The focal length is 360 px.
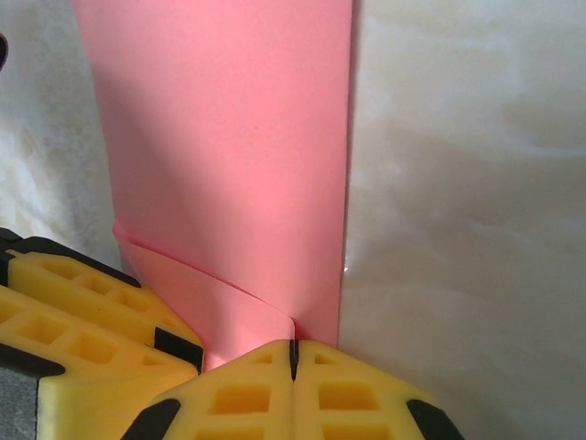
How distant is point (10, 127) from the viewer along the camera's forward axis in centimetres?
18.1

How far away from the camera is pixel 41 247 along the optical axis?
11.8cm

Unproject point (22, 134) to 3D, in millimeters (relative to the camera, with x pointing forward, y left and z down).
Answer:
(174, 133, -44)

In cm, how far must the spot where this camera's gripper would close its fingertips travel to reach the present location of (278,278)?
2.2

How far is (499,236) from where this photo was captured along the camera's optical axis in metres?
0.062

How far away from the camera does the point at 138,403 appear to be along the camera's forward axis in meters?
0.085

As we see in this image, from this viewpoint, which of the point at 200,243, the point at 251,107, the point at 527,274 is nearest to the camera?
the point at 527,274

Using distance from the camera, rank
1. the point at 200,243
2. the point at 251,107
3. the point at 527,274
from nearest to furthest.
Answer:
1. the point at 527,274
2. the point at 251,107
3. the point at 200,243

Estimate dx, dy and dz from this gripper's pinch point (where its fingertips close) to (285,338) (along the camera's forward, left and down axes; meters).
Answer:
(0.003, 0.003, -0.005)

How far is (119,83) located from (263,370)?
0.332 feet

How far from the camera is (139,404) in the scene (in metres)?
0.085

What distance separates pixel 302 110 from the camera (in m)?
0.079

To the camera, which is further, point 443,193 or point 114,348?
point 114,348

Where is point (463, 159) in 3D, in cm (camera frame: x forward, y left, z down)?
(6.2, -3.0, -1.1)

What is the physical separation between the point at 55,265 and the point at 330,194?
0.091 meters

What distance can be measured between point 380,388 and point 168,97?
93 mm

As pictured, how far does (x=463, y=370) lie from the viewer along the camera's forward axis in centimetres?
7.1

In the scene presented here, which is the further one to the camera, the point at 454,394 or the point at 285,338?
the point at 285,338

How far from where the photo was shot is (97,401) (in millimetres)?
75

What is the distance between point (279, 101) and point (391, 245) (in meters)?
0.041

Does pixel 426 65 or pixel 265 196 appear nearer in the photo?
pixel 426 65

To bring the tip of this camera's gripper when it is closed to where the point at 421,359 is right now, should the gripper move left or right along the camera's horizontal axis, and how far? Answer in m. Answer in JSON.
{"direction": "right", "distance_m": 0.027}

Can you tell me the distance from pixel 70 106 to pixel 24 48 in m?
0.041

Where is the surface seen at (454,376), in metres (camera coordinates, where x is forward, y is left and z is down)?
(0.072, -0.033, 0.031)

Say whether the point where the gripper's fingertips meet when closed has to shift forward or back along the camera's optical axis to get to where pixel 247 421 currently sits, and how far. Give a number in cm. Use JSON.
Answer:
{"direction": "back", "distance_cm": 3.5}

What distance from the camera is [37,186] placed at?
177mm

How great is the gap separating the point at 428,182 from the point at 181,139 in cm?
7.1
